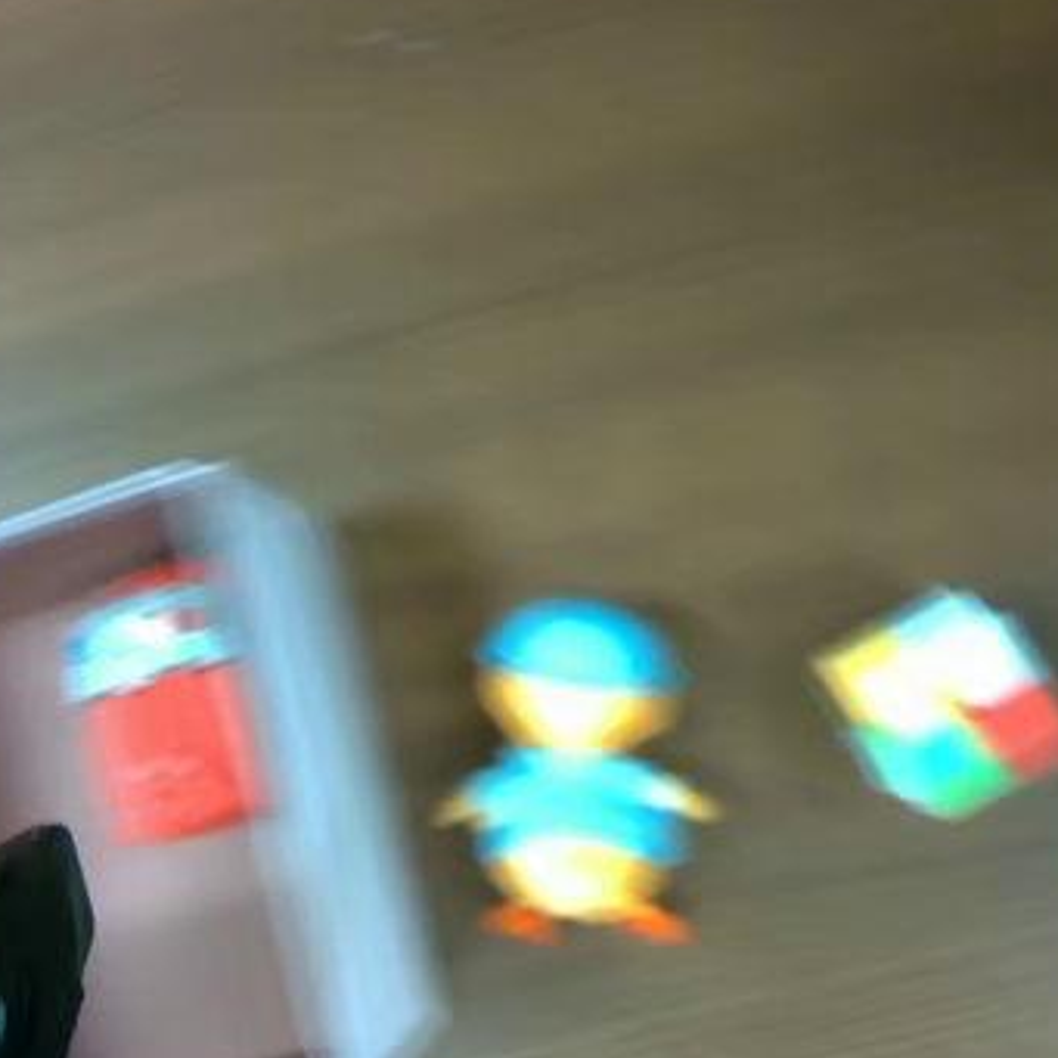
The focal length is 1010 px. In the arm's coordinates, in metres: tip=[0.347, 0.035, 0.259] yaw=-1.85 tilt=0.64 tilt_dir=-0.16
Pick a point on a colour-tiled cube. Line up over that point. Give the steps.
Colour-tiled cube: at (944, 693)
Spot straight below the gripper: (665, 760)
Gap right in the picture ≈ 0.086 m
Gap up in the picture ≈ 0.023 m
Picture right, in the arm's axes = (cos(yaw), sin(yaw)) = (cos(-1.85), sin(-1.85)) = (-0.276, -0.961)
Picture up, in the arm's axes = (-sin(yaw), cos(yaw)) = (0.961, -0.276)
Move = gap right × picture right + gap up × picture up = 0.086 × (-0.276, -0.961) + 0.023 × (0.961, -0.276) = (-0.002, -0.089) m
New position = tip + move = (0.347, 0.035) + (-0.002, -0.089) = (0.345, -0.054) m
Distance to move = √((-0.002)² + (-0.089)²) = 0.089 m
Lined up to begin with (within 0.02 m)? 0.089 ≥ 0.02, so no
